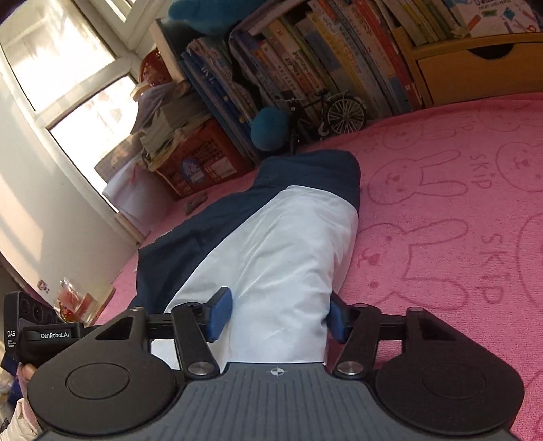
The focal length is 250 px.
How far away from the viewer does the point at (443,231) sit? Round it. Write numbers in words. fifteen centimetres
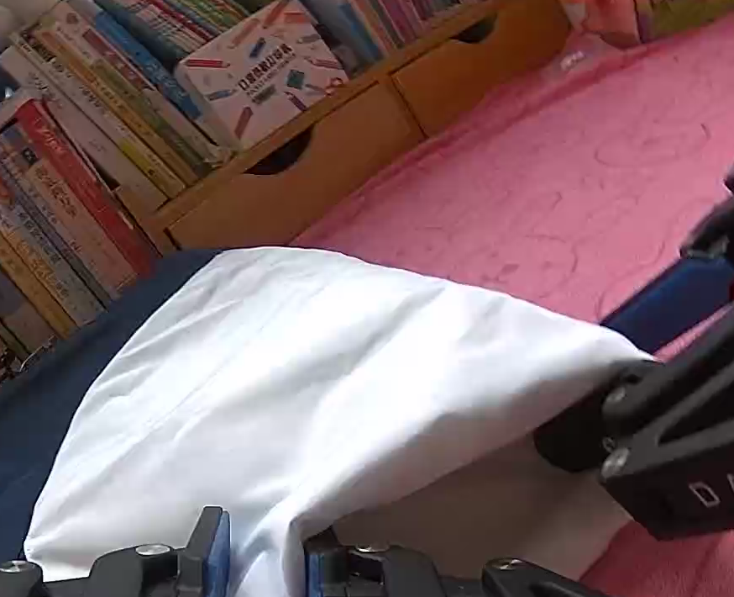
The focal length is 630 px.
How far away from the viewer does the point at (446,449) sit? Round it. Write numbers in words. thirteen centimetres
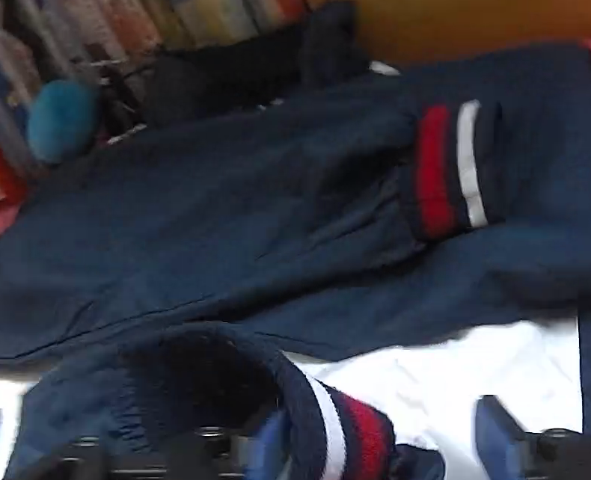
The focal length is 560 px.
How far away from the viewer does the point at (120,318) sit? Round it. Write numbers in words. twenty-nine centimetres
